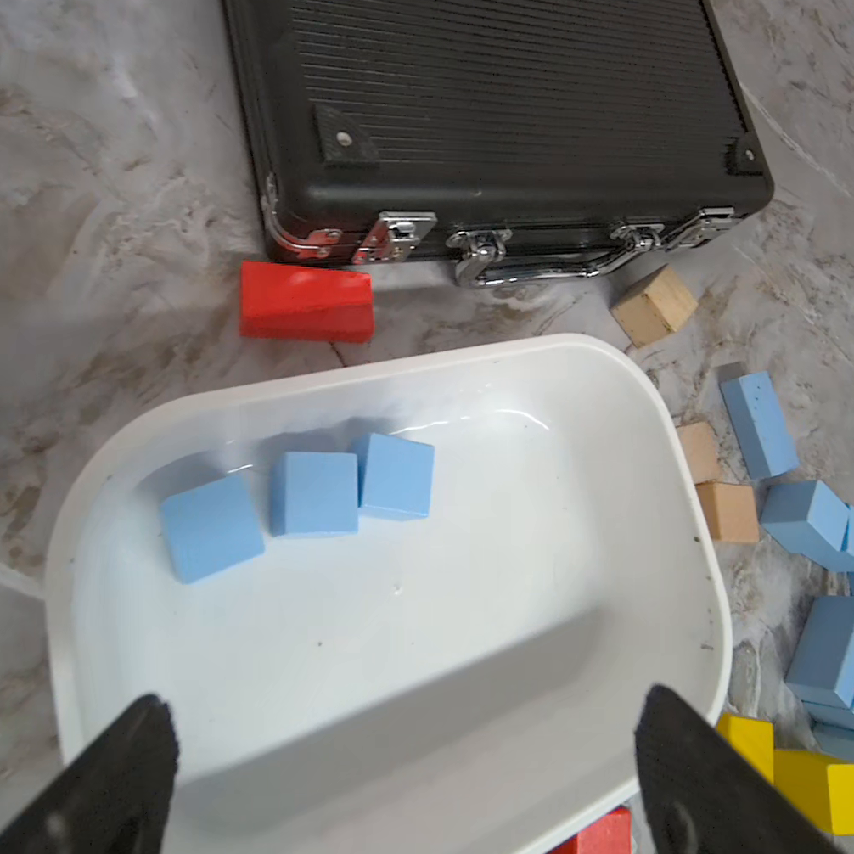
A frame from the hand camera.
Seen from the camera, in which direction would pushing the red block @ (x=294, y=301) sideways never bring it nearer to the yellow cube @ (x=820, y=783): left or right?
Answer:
left
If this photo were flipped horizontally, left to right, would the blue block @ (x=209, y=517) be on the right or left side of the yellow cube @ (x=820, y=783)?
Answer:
right
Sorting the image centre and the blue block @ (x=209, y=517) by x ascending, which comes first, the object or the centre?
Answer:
the object
